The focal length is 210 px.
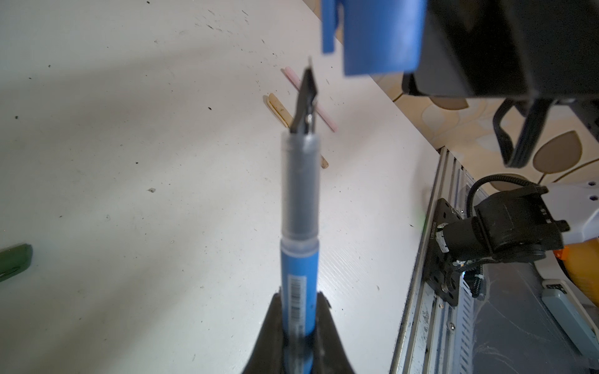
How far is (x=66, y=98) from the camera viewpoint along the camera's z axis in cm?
20.1

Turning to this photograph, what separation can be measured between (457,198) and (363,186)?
30.6 centimetres

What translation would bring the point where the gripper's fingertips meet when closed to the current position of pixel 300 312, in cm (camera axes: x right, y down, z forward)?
(0.1, -1.3, -2.8)

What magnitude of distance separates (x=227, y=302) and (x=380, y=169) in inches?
12.77

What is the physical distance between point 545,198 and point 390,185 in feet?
0.688

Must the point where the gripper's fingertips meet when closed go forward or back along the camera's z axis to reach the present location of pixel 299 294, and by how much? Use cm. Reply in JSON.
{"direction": "back", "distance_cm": 3.0}

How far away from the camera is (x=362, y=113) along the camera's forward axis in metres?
0.447

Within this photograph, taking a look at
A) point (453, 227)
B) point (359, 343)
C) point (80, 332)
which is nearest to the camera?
point (80, 332)

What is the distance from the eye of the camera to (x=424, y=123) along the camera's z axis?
0.588 m

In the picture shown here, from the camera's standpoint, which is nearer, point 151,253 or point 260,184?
point 151,253

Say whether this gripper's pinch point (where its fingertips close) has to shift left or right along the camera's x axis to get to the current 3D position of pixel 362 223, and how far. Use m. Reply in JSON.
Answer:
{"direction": "right", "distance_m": 0.097}

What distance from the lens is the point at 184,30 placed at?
1.003 feet

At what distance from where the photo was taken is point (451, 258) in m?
0.362

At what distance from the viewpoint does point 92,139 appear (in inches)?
7.78

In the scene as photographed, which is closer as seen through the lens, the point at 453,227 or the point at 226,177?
the point at 226,177

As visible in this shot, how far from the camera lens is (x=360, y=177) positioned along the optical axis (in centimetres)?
35.8

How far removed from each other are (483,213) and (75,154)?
20.02 inches

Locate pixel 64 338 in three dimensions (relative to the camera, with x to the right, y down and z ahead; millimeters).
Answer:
(-161, 98, 143)

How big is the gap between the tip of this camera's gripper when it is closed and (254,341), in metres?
0.137

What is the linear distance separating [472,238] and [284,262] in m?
0.391

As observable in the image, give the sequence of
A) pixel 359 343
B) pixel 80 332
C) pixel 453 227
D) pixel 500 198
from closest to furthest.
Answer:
pixel 80 332, pixel 359 343, pixel 500 198, pixel 453 227

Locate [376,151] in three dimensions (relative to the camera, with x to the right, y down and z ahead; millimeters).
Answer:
(153, -66, 415)

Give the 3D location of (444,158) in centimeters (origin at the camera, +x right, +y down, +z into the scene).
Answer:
(38.8, -6.9, 55.8)

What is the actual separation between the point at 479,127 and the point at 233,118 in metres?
0.604

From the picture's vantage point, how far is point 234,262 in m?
0.213

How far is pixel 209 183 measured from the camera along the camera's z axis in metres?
0.232
